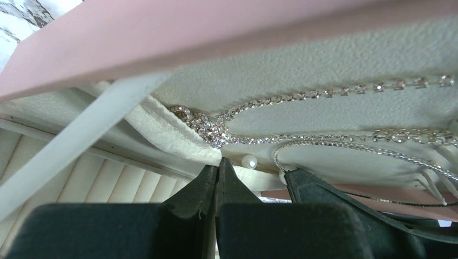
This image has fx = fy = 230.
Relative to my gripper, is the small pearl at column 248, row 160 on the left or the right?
right

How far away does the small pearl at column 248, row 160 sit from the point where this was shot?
around 15.4 centimetres

